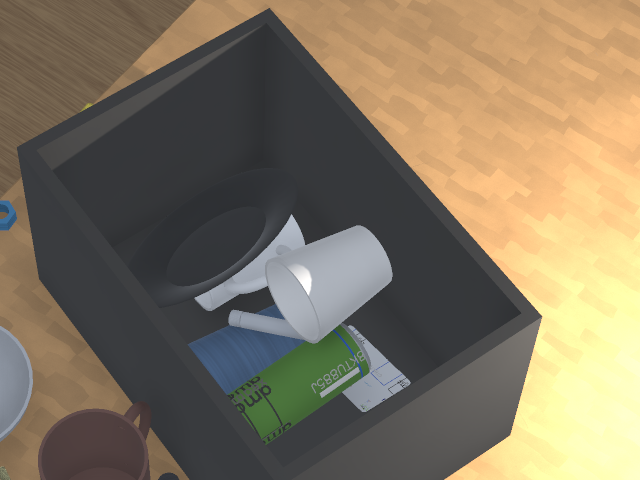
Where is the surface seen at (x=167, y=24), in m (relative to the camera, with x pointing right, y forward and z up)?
(-0.235, 3.049, 0.332)

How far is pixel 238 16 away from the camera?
79.49 inches

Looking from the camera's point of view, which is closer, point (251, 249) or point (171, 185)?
point (251, 249)

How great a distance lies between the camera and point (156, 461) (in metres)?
1.758

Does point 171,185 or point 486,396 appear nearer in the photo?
point 486,396

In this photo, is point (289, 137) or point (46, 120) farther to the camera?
point (46, 120)

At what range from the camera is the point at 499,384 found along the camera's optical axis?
165.7cm

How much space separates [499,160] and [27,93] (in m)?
1.211

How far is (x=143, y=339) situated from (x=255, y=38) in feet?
0.977

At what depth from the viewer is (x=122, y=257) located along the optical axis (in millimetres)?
1863

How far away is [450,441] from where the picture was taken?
5.541 feet

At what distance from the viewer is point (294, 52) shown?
1725 mm

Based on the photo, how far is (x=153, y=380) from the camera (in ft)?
5.498

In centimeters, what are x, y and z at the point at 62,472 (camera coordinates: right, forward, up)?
(-22.3, 172.0, -20.2)

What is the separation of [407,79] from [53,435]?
0.559m

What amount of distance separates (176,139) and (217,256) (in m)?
0.124

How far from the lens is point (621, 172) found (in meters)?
1.937
